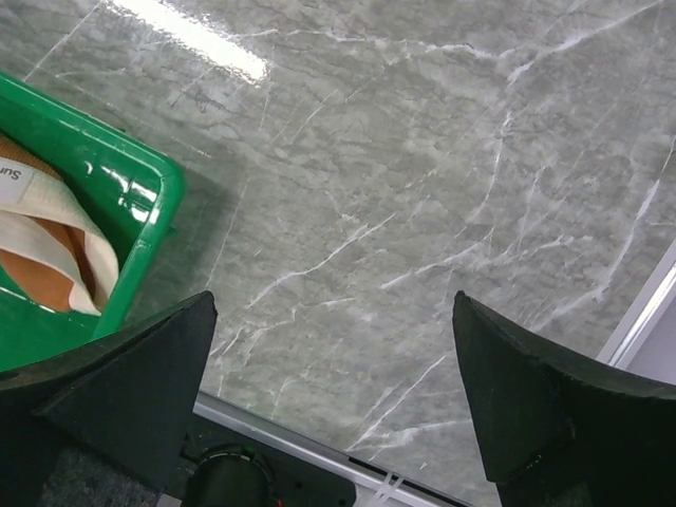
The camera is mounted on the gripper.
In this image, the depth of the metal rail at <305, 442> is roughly 34 cm.
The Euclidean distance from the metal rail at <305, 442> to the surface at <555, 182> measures 28 cm.
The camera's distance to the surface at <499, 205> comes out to 31 cm.
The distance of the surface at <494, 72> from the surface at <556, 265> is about 15 cm.
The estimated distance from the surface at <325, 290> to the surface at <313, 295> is 1 cm.
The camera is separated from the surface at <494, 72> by 29 cm.
